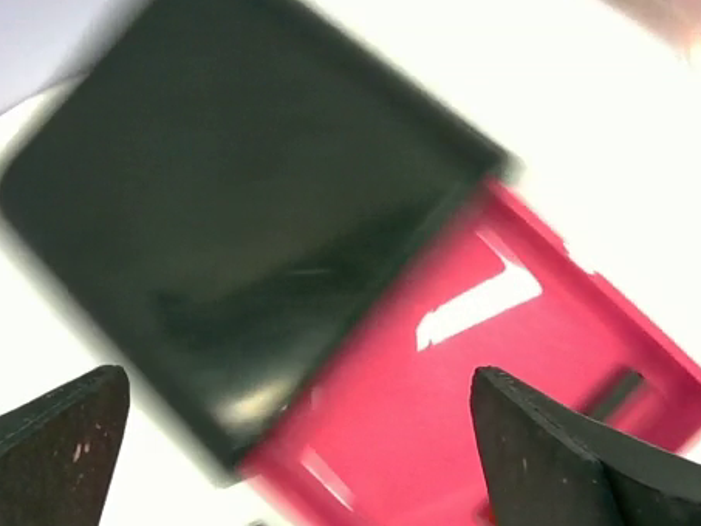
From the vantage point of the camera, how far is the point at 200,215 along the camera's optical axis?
0.268 meters

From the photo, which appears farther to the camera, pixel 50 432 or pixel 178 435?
pixel 178 435

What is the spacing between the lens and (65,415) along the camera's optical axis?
109 millimetres

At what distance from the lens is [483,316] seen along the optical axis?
0.287m

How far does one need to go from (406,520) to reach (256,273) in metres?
0.142

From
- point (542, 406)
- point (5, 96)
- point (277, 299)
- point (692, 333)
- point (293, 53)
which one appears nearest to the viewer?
point (542, 406)

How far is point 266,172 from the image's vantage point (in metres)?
0.267

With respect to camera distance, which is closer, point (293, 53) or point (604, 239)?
point (293, 53)

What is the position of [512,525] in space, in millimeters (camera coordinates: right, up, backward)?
(31, -50, -113)

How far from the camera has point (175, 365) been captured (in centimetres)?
25.8

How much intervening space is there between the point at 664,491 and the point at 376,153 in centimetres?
20.6

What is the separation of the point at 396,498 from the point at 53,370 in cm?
31.9

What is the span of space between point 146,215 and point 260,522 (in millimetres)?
252

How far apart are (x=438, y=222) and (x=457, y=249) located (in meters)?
0.040

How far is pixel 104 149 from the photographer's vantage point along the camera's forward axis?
11.17 inches

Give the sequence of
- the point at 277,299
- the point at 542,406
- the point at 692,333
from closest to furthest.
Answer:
1. the point at 542,406
2. the point at 277,299
3. the point at 692,333

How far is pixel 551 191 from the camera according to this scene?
1.398 feet

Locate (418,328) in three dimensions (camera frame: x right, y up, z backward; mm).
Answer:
(32, -31, -285)

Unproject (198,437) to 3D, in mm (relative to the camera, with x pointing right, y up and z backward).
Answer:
(-65, -75, -252)

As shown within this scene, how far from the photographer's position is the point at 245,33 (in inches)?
11.16

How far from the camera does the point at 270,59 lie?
0.278 m

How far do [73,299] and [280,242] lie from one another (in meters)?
0.105
